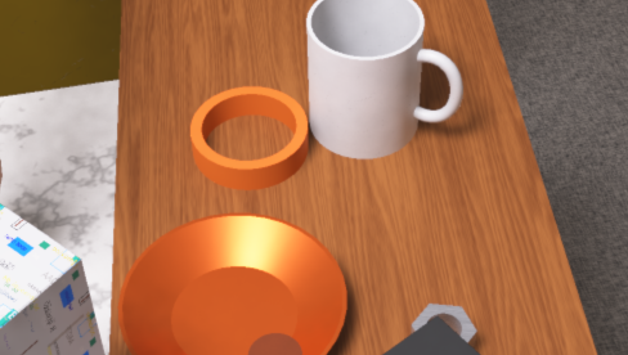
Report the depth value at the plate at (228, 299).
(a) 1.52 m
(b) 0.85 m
(b) 0.85 m
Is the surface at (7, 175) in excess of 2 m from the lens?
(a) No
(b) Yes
(a) No
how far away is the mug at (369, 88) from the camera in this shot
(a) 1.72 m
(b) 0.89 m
(b) 0.89 m
